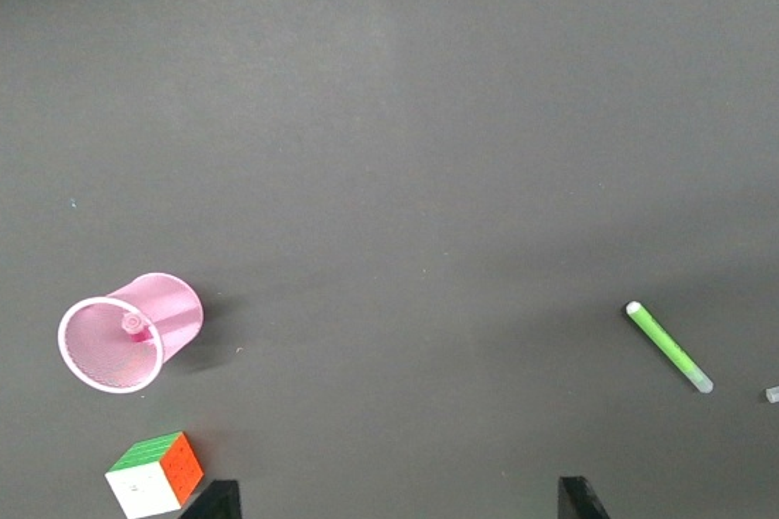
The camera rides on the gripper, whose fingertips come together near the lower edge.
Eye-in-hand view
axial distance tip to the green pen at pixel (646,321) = 386 mm
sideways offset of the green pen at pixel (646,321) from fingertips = 221 mm to the right
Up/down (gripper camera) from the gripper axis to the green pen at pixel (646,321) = up
